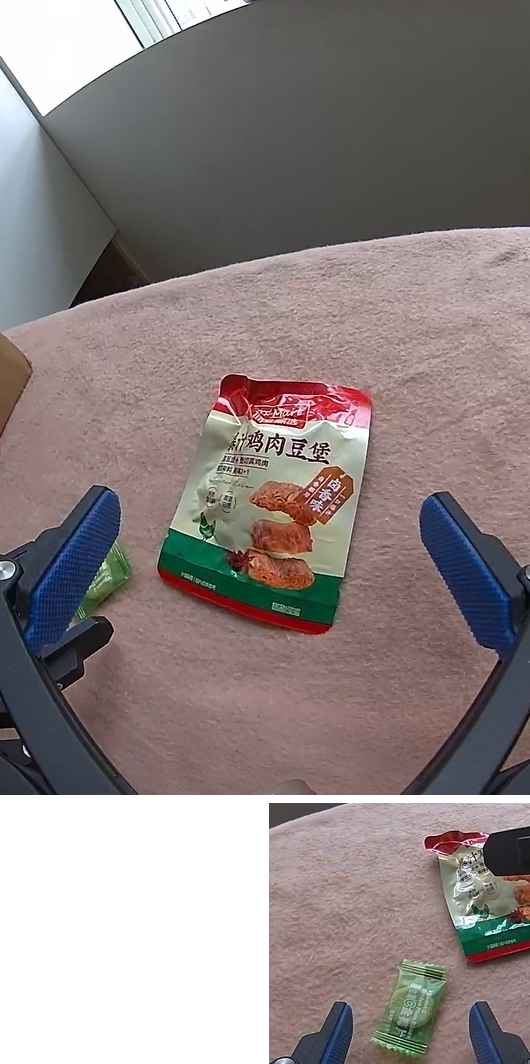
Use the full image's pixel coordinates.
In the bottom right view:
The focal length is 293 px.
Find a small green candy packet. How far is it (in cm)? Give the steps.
Position in the image: (411, 1011)
Endpoints: (389, 1000), (435, 1015)
Apparent span = √((435 − 389)² + (1015 − 1000)²) = 48 px
Physical span ≈ 2.3 cm
Depth = focal length × physical span / apparent span = 293 × 2.3 / 48 = 14.0 cm
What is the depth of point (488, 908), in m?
0.162
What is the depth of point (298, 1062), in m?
0.074
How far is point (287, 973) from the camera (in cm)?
14.9
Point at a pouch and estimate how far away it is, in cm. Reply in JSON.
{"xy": [500, 898], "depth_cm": 16.3}
